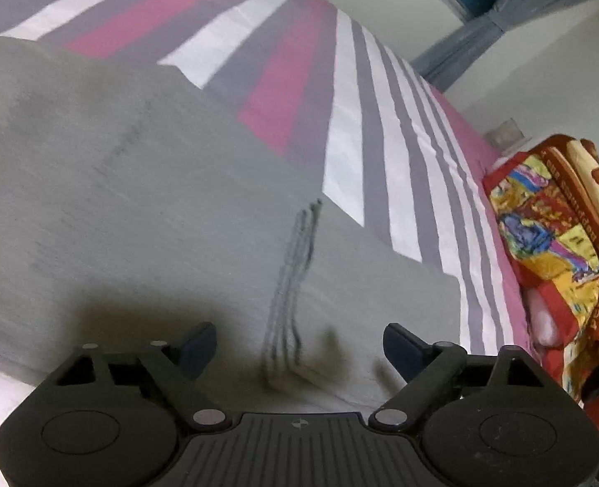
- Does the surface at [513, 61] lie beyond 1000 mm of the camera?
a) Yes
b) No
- a
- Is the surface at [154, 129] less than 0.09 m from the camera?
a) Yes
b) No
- b
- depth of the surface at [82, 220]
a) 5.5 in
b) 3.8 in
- a
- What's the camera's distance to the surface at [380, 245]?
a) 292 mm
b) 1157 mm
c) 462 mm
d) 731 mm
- a
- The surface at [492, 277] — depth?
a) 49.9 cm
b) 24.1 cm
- a
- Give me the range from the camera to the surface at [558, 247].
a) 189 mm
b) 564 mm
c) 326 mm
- b
